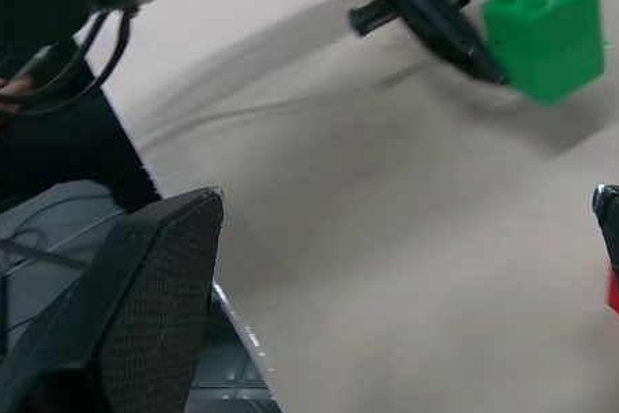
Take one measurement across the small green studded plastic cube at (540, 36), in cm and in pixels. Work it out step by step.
True size ≈ 4.5 cm
Opposite edges: (486, 42), (600, 30)
Size in pixels = √((600 − 486)² + (42 − 30)²) = 115 px
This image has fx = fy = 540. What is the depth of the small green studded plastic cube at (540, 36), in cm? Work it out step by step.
Depth = focal length × true size / size in pixels = 540 × 4.5 / 115 = 21.1 cm
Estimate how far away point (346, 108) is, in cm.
30.2
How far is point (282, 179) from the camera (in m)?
0.275
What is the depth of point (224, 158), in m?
0.304
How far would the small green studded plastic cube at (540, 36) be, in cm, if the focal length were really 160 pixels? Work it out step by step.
Depth = focal length × true size / size in pixels = 160 × 4.5 / 115 = 6.3 cm
